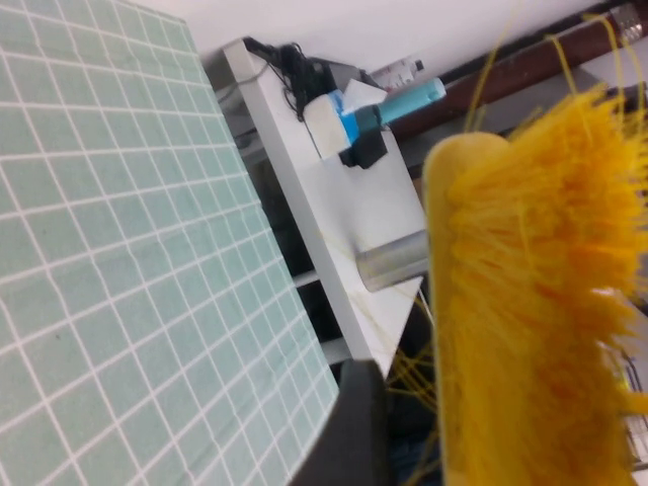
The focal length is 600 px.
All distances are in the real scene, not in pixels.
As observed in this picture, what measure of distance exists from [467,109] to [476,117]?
4.86 inches

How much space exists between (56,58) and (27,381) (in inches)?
11.03

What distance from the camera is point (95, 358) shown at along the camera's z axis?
1.407 feet

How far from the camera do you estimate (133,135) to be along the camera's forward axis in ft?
1.890

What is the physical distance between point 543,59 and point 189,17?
211.7 centimetres

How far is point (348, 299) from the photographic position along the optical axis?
100.7cm

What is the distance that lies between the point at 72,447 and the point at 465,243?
1.169 ft

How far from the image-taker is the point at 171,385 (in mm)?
495

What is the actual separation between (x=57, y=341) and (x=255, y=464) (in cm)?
24.4

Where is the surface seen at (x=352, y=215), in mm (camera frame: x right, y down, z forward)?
(56, -62, 1215)

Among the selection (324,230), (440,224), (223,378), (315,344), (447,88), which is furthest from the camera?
(447,88)

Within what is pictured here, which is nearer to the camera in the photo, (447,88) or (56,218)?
(56,218)

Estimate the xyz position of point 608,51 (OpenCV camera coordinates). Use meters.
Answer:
(1.158, -0.799, 2.504)

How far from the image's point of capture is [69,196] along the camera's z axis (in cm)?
46.4

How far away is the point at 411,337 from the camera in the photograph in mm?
2553

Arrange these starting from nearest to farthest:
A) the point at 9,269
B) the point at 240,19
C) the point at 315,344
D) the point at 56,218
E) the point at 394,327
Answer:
the point at 9,269, the point at 56,218, the point at 315,344, the point at 240,19, the point at 394,327

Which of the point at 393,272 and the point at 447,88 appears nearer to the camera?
the point at 393,272

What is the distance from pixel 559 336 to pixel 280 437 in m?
0.571

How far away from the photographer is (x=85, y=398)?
16.03 inches

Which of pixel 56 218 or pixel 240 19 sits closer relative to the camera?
pixel 56 218

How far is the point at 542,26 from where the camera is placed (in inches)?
98.95

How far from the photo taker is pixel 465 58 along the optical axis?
2.488 m

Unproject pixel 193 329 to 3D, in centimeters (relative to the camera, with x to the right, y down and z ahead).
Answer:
(-11.9, 7.6, 55.3)
